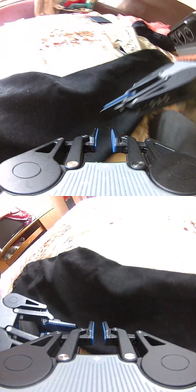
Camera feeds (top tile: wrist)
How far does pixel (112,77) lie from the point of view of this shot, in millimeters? Roughly 257 mm.
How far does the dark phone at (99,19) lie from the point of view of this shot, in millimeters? Roughly 879 mm.
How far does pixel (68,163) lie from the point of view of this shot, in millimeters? Roughly 60 mm.
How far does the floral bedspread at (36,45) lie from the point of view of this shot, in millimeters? Roughly 357 mm.
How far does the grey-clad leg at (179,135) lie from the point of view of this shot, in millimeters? Roughly 199 mm.
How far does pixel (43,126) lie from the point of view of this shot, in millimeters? Roughly 157 mm.
